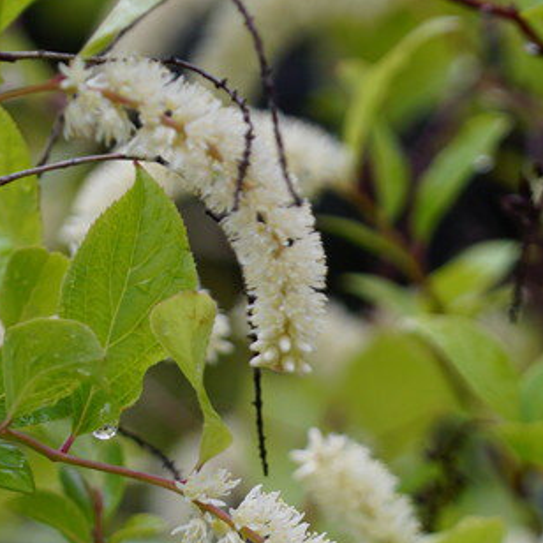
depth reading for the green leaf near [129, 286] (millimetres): 426
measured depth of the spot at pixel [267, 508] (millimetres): 406
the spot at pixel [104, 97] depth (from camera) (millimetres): 414
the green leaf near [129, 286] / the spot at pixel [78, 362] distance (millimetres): 30
